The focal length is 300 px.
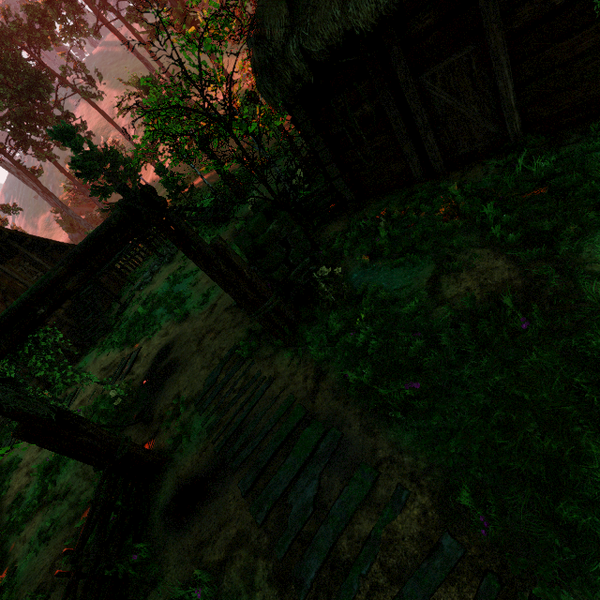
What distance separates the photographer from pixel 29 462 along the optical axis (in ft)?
33.5

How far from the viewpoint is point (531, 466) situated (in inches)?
102

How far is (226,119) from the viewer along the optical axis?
6.29 metres

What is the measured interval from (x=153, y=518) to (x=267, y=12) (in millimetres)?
9012

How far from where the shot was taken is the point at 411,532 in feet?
9.45

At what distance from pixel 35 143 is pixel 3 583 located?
4692 cm

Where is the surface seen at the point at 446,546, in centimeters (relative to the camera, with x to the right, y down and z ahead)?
(130, 218, 266)

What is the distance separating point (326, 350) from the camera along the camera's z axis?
16.3ft

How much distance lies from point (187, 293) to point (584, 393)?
11127 mm

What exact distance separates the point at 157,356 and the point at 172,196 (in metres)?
14.9

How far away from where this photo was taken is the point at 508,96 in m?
5.22

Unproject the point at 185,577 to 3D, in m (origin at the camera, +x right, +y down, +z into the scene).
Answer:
(-1.48, 3.59, 3.88)

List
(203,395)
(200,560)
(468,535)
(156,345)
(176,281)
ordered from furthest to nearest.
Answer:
(176,281)
(156,345)
(203,395)
(200,560)
(468,535)

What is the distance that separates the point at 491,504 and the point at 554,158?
487 cm

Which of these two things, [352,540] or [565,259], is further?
[565,259]

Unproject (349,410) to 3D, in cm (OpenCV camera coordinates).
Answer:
(68, 152, 415)

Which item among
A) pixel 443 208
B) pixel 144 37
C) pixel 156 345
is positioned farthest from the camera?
pixel 144 37

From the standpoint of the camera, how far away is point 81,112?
244ft

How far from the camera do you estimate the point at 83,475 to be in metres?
7.28

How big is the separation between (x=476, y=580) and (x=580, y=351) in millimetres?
2227

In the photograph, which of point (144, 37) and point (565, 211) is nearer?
point (565, 211)

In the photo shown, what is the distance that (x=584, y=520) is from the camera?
2211 mm

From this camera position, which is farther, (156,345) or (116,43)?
(116,43)
